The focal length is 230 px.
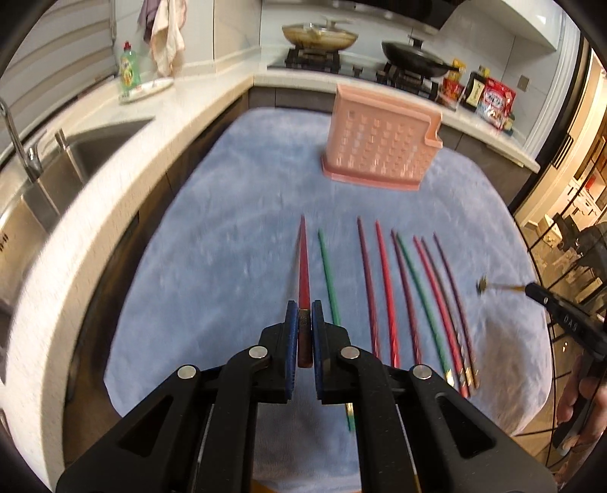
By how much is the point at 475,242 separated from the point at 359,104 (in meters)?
0.302

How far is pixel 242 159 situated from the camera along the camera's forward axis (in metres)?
0.379

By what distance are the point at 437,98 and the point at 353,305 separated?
994 mm

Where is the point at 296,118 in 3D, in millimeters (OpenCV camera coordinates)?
(-18, -309, 505)

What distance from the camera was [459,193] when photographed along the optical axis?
0.415m

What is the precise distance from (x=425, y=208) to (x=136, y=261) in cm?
47.4

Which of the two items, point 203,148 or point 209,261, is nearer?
point 209,261

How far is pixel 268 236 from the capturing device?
0.947 feet

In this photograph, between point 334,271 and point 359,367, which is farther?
point 334,271

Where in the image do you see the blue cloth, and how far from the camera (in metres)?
(227, 246), 0.272 metres

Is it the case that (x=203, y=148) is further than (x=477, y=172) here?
No

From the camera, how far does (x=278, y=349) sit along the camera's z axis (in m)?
0.076

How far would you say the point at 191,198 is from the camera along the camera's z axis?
0.313m

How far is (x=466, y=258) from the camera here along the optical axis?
310mm

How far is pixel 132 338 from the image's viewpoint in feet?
0.616

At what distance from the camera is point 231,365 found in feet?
0.210

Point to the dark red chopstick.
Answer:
(303, 273)

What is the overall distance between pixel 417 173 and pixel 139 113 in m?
0.642

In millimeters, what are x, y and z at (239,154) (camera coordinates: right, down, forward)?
(-118, -166, 389)
